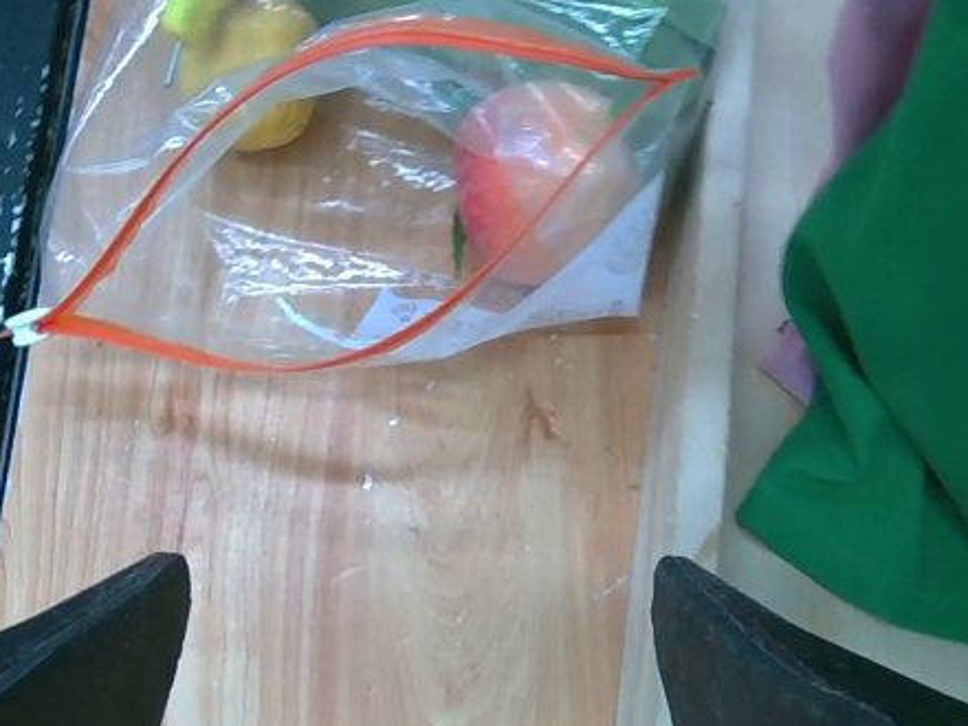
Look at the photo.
Starting above the small yellow fruit located at [256, 31], does the gripper need to move right in the image to reach the red fruit located at [531, 133]?
yes

If the small yellow fruit located at [256, 31] tows the red fruit located at [531, 133] behind it, which way is the pair heading in the image, left or right?
left

